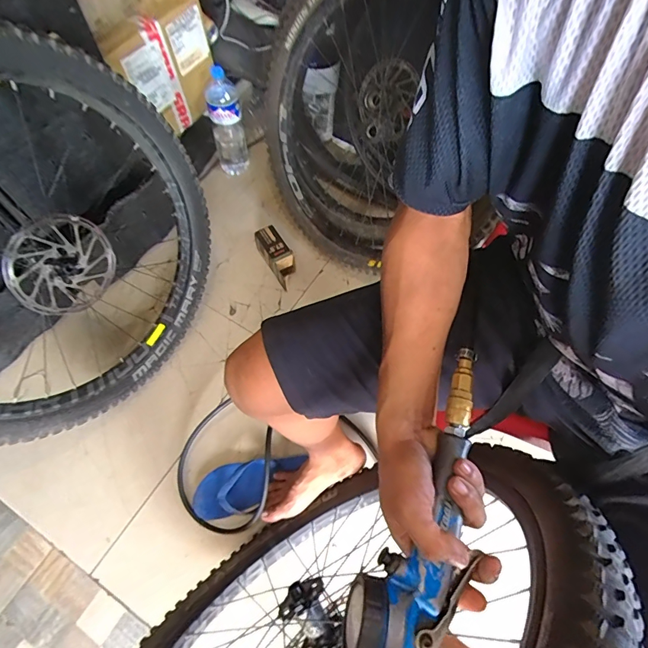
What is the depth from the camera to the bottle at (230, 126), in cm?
115.6
